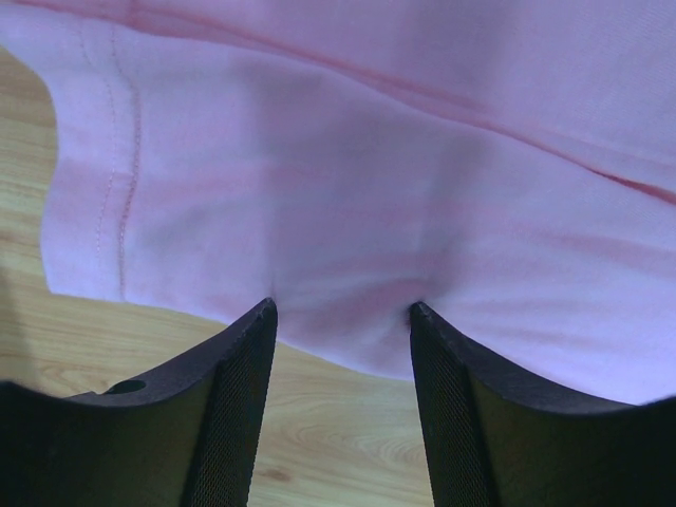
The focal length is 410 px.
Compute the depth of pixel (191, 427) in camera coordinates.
Around 6.8 centimetres
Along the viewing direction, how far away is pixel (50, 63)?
Around 11.1 centimetres
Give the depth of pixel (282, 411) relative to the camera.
Around 19.8 centimetres
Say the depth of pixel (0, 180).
Around 13.7 centimetres
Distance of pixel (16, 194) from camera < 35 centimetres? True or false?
True
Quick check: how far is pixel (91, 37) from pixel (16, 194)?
Around 6.9 centimetres
